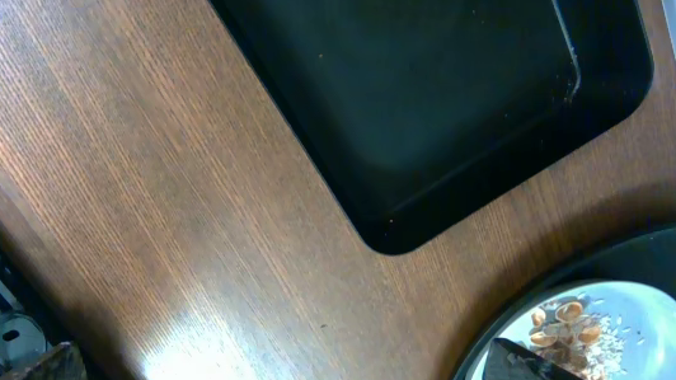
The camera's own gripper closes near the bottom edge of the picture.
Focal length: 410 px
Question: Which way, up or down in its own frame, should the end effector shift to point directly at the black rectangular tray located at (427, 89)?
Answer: up

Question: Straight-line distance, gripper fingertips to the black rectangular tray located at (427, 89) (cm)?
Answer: 22.1 centimetres

